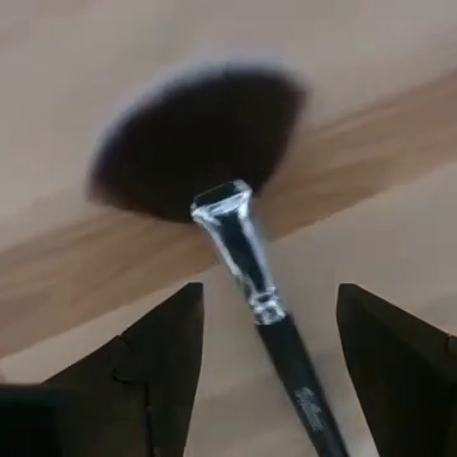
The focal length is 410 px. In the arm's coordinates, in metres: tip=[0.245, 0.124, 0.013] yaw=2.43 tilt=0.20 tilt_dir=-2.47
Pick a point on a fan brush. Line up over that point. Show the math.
Fan brush: pixel (234, 216)
Spot straight below the gripper: (264, 279)
Offset right in the picture ≈ -0.010 m
Offset up in the picture ≈ 0.021 m
Picture right, in the arm's axes = (cos(yaw), sin(yaw)) = (cos(2.43), sin(2.43)) = (-0.757, 0.653)
Picture up, in the arm's axes = (-sin(yaw), cos(yaw)) = (-0.653, -0.757)
Move = offset right · picture right + offset up · picture up = -0.010 · (-0.757, 0.653) + 0.021 · (-0.653, -0.757) = (-0.006, -0.022) m
Goal = tip + move = (0.245, 0.124) + (-0.006, -0.022) = (0.239, 0.102) m
Length of the move = √((-0.006)² + (-0.022)²) = 0.023 m
Lined up already (within 0.02 m)? 0.023 ≥ 0.02, so no
